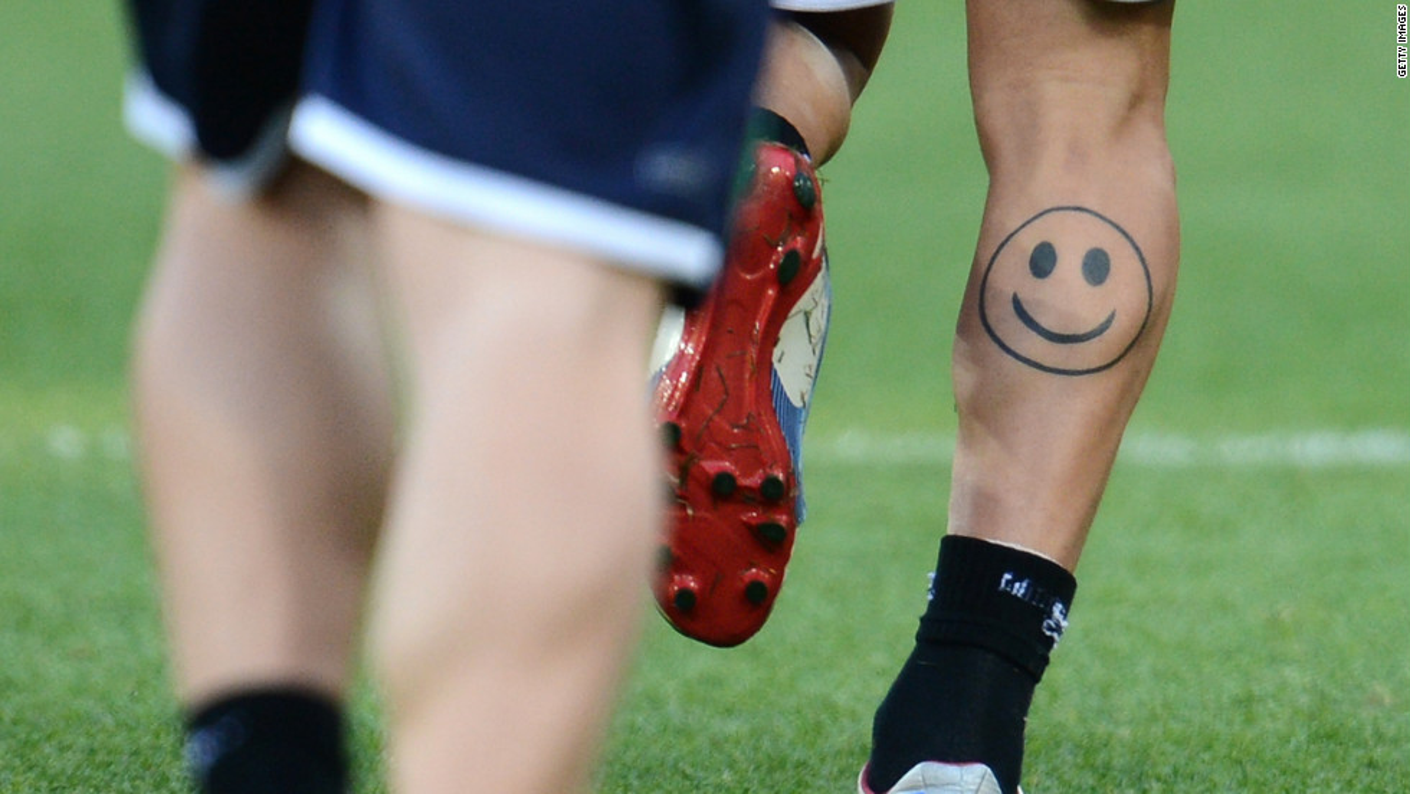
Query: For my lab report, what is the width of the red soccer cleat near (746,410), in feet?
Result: roughly 0.3 feet
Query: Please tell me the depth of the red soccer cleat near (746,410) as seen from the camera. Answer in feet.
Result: roughly 5.7 feet
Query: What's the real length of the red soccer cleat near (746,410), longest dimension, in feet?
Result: roughly 0.9 feet
